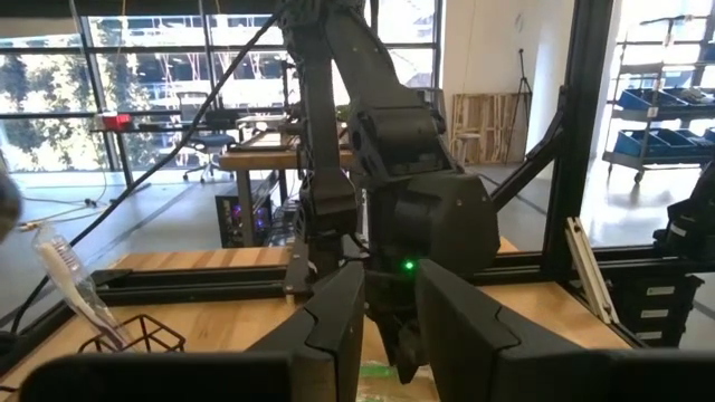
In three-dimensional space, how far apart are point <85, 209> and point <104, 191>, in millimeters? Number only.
508
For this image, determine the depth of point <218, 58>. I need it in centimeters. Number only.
386.6
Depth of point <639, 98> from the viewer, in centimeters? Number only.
347.6
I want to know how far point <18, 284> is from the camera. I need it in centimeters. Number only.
216.9
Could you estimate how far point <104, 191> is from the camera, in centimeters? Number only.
390.5
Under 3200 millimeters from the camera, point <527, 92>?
No.
